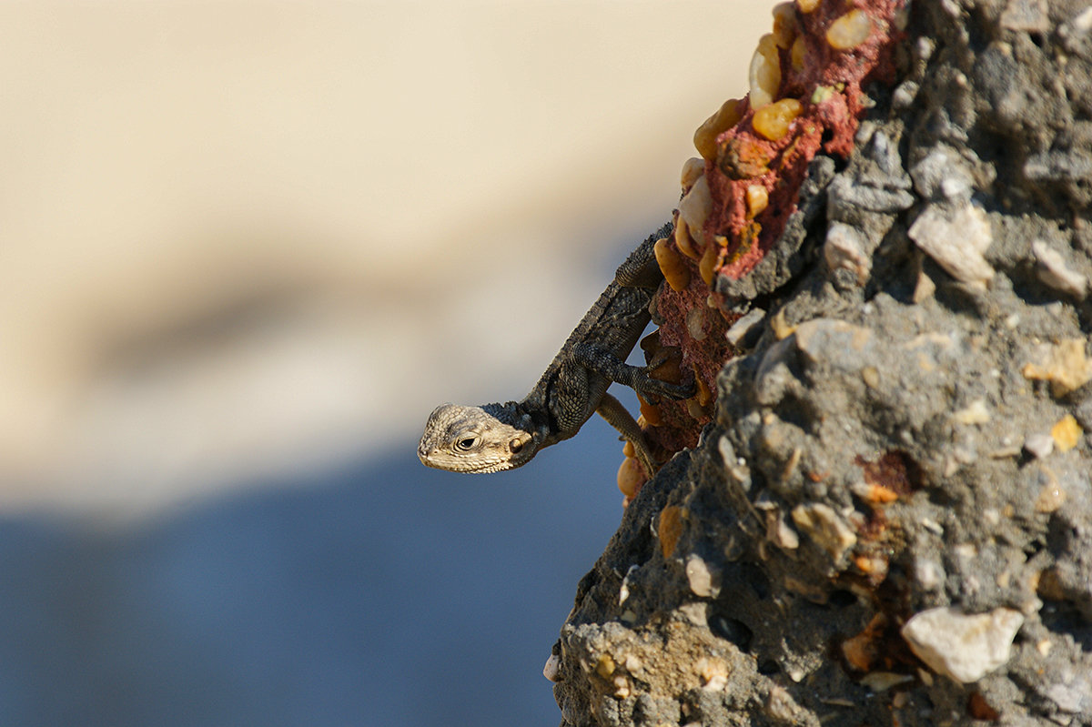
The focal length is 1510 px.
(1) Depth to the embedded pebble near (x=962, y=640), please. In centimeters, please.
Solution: 29.7 cm
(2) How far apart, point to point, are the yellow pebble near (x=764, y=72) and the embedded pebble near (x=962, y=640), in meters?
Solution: 0.129 m
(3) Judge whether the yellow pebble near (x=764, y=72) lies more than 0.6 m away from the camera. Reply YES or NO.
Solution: NO
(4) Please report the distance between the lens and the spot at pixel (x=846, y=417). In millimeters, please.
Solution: 300 mm
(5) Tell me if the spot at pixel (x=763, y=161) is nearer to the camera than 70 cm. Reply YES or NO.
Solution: YES
